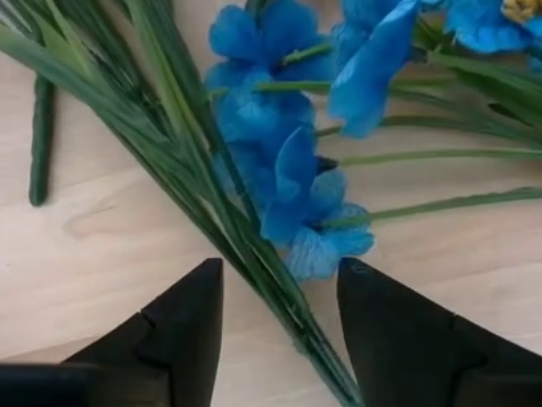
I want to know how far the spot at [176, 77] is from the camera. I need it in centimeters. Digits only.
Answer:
11.3
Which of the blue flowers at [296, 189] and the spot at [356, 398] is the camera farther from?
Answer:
spot at [356, 398]
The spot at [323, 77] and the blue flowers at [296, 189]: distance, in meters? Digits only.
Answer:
0.035
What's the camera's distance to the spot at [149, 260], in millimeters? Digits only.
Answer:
128
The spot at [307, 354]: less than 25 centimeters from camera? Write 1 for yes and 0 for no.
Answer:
1
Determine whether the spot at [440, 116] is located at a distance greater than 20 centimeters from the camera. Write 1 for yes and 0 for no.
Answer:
0
